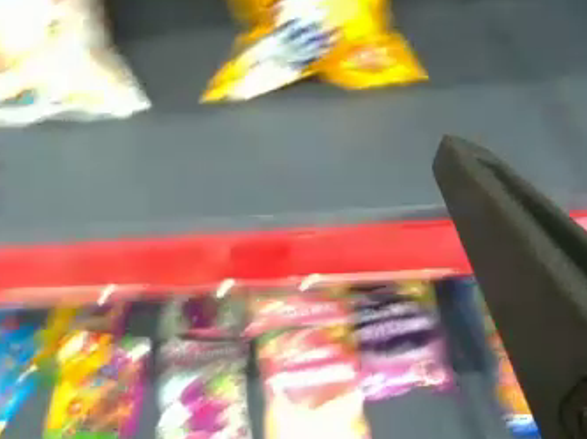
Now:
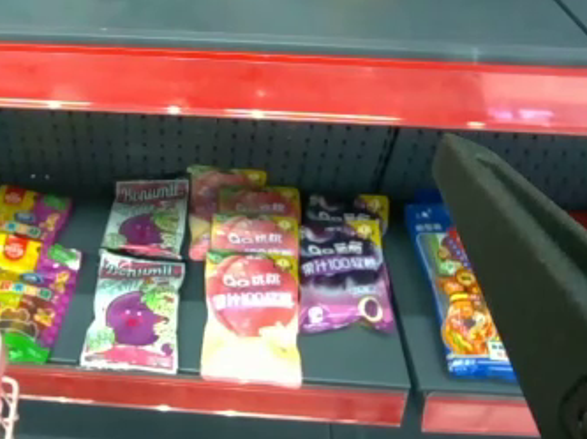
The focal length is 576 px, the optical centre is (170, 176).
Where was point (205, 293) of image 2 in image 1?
[268, 373]
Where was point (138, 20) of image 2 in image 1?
[170, 205]
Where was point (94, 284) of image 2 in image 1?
[165, 372]
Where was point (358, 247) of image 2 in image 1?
[411, 307]
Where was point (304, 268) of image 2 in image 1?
[361, 335]
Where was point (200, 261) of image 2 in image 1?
[259, 340]
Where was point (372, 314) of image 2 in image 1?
[433, 377]
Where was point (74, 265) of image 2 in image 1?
[146, 353]
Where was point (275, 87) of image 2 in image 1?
[299, 259]
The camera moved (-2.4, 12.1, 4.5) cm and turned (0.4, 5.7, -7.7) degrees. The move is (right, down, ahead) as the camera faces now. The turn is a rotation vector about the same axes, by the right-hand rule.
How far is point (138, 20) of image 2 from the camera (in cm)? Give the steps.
In image 1: (170, 205)
Lens distortion: small
Corrected for the turn = (170, 205) rotated by (-0.4, -5.7, 7.7) degrees = (108, 205)
Shift in y = 205 - 20 = 185 px
Pixels from centre = 205 - 176 = 29 px
Depth = (focal length · move down - pixels from centre · move ahead) / shift = (576 · 12.1 - 29 · 4.5) / 185 = (6969.6 - 130.5) / 185 = 6839.1 / 185 = 37.0 cm
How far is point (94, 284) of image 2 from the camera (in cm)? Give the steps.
In image 1: (165, 372)
Lens distortion: small
Corrected for the turn = (165, 372) rotated by (-0.4, -5.7, 7.7) degrees = (81, 372)
Shift in y = 372 - 284 = 88 px
Pixels from centre = 372 - 176 = 196 px
Depth = (focal length · move down - pixels from centre · move ahead) / shift = (576 · 12.1 - 196 · 4.5) / 88 = (6969.6 - 882) / 88 = 6087.6 / 88 = 69.2 cm
